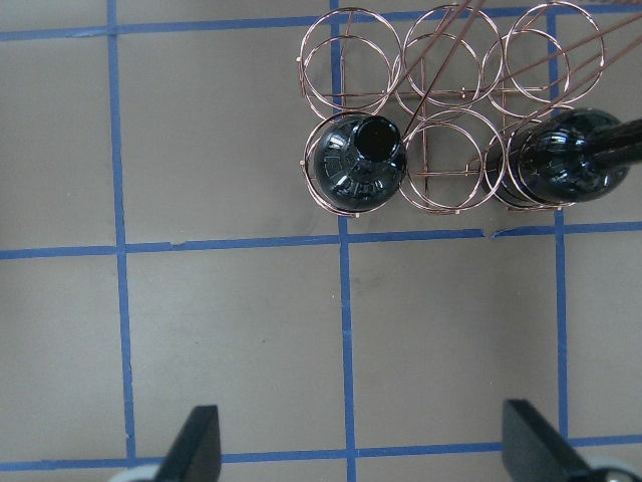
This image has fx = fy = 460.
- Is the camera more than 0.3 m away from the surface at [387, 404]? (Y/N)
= Y
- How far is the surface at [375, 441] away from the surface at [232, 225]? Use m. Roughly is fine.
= 0.29
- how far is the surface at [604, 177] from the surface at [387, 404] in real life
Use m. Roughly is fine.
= 0.32
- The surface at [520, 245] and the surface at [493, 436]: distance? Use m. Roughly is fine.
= 0.22
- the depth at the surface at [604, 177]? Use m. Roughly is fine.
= 0.33
